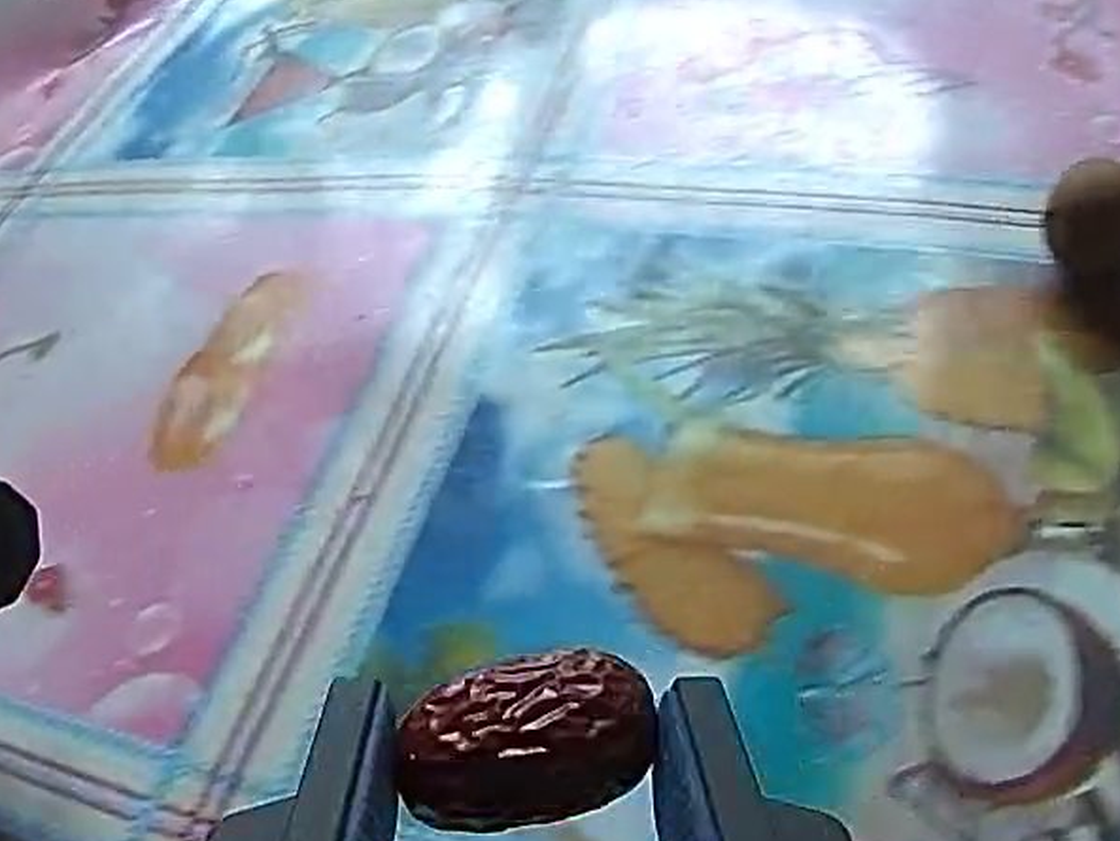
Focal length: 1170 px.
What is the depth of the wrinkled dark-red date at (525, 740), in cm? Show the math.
True span ≈ 1.8 cm
Edges: (514, 659), (538, 825)
Span in the image = √((538 − 514)² + (825 − 659)²) = 168 px
Depth = focal length × true span ÷ span in the image = 1170 × 1.8 ÷ 168 = 12.5 cm
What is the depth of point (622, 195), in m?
0.237
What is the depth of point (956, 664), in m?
0.155
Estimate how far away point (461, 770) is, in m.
0.119
